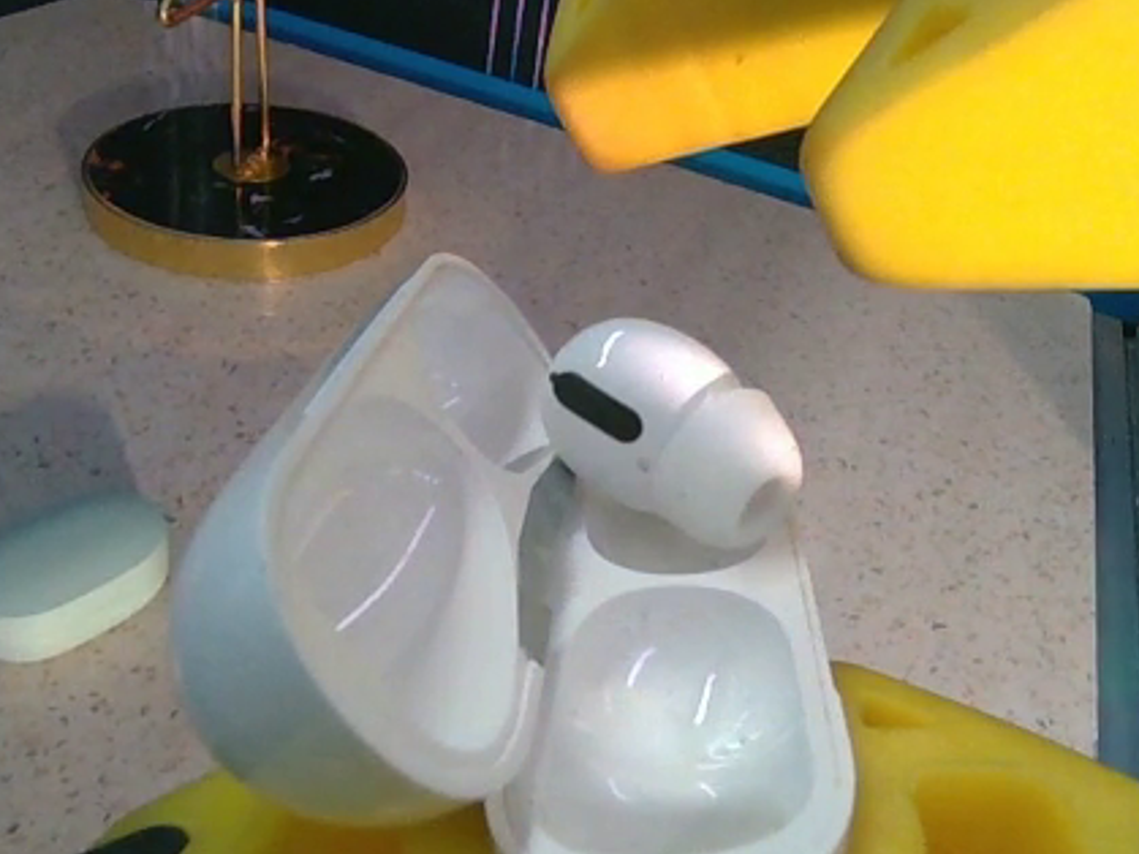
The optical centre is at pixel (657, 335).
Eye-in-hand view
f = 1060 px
Query: What is the position of the earbud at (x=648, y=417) expressed in the camera frame? Axes: x right, y down, z forward. Answer in mm.
Result: (-1, 6, 83)
